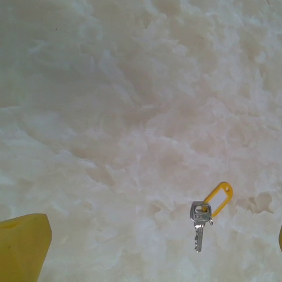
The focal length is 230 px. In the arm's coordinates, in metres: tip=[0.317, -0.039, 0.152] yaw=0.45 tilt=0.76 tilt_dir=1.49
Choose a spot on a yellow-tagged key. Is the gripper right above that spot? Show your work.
Yellow-tagged key: pixel (206, 211)
Going straight down, the gripper lands at: (100, 202)
Gap right in the image ≈ 0.119 m
Gap up in the image ≈ -0.012 m
Image right, in the arm's axes = (cos(yaw), sin(yaw)) = (cos(0.45), sin(0.45)) = (0.900, 0.435)
Image up, in the arm's axes = (-sin(yaw), cos(yaw)) = (-0.435, 0.900)
Move = gap right · image right + gap up · image up = 0.119 · (0.900, 0.435) + (-0.012) · (-0.435, 0.900) = (0.112, 0.041) m
Target = tip + move = (0.317, -0.039) + (0.112, 0.041) = (0.429, 0.002) m
Distance to move = √(0.112² + 0.041²) = 0.119 m
Lined up (within 0.02 m)? 0.119 ≥ 0.02, so no
